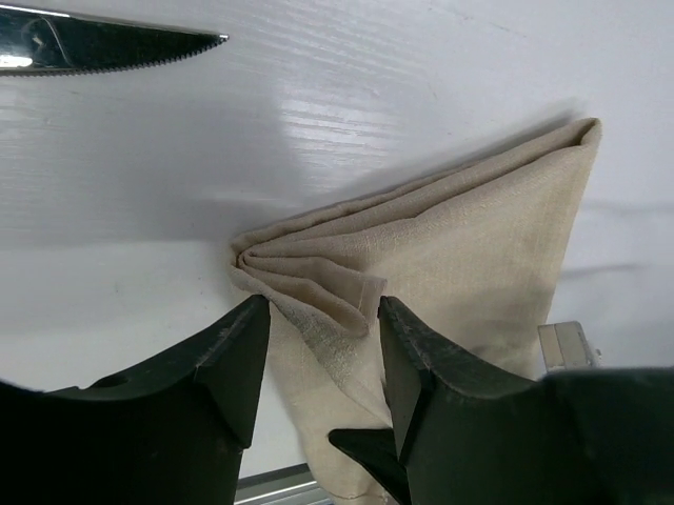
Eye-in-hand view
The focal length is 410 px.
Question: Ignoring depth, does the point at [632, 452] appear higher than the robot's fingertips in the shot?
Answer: No.

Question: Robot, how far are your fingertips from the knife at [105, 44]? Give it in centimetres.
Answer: About 10.1cm.

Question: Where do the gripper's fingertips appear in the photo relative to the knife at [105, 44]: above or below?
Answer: Below.

